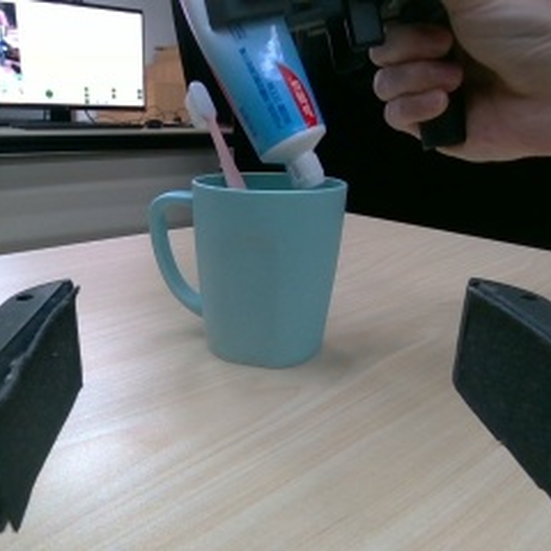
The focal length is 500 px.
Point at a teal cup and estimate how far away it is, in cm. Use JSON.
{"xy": [269, 223], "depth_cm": 24.9}
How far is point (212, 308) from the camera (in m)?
0.286
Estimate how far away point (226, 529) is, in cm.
17.3
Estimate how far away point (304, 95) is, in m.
0.252
